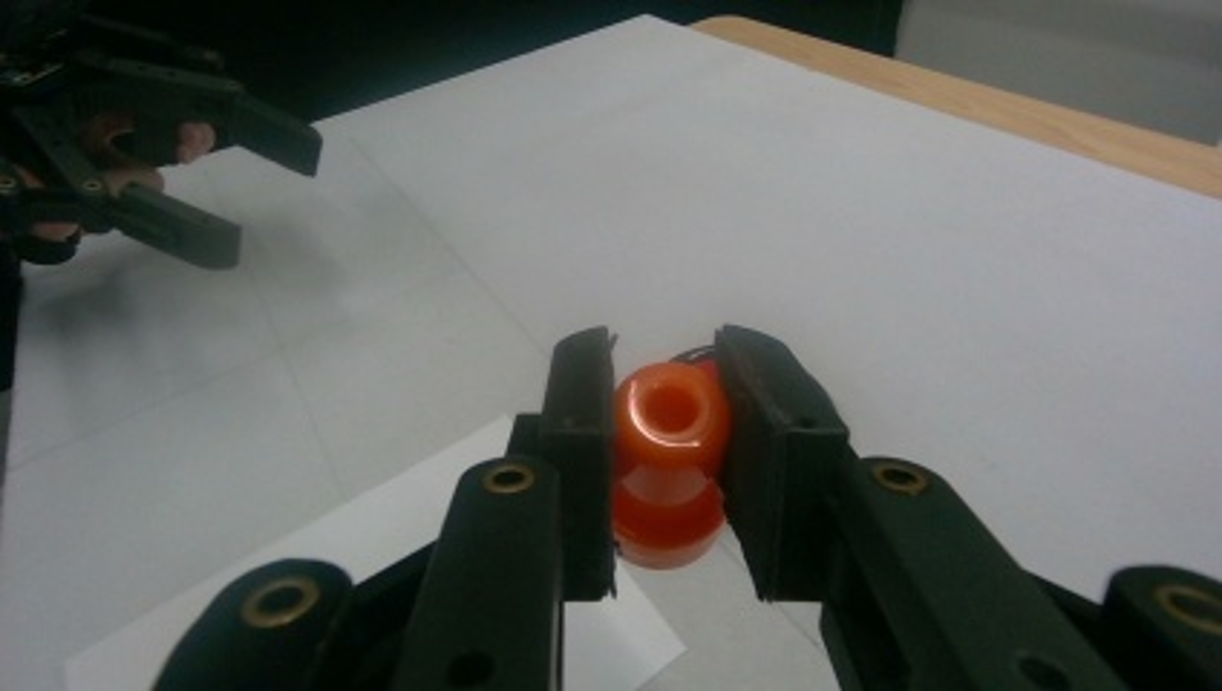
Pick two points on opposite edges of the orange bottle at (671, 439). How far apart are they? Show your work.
Physical size: about 3.2 cm
Opposite edges: (671, 364), (671, 565)
Apparent size = 565 - 364 = 201 px
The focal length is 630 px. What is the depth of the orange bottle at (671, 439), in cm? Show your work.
Depth = focal length * physical size / apparent size = 630 * 3.2 / 201 = 10.0 cm
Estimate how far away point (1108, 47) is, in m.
1.272
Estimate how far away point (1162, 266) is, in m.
0.264
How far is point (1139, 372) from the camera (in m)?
0.223
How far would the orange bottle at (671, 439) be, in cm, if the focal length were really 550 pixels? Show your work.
Depth = focal length * physical size / apparent size = 550 * 3.2 / 201 = 8.8 cm
